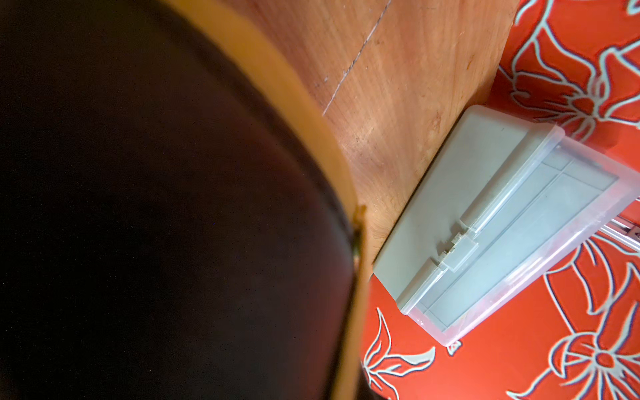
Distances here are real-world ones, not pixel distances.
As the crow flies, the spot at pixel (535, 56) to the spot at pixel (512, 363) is 60.3 cm.
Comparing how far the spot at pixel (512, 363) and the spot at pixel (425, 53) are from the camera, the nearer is the spot at pixel (425, 53).
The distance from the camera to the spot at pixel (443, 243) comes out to 39.2 cm.
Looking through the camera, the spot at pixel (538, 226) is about 32.0 cm away.
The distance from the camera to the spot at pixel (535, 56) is 33.7 cm.
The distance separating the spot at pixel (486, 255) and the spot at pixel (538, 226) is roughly 8.1 cm.
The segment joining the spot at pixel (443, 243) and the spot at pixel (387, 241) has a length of 12.1 cm.
